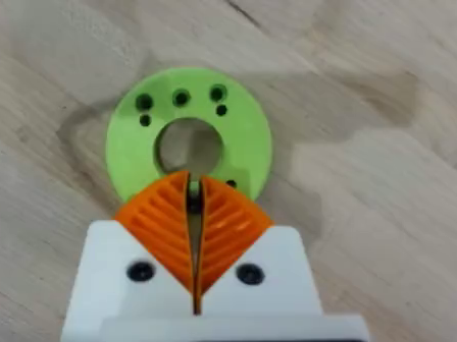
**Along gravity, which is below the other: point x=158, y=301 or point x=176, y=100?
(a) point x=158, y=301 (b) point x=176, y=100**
b

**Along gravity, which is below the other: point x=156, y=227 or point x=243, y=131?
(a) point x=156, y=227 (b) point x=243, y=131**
b

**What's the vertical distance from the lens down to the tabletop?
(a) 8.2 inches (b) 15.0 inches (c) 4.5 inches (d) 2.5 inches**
a

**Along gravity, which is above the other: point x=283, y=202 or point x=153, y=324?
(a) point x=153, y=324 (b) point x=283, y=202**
a

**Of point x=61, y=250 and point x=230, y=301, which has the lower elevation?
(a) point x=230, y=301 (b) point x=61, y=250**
b

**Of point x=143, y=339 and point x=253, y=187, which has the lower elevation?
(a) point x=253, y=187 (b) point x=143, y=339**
a

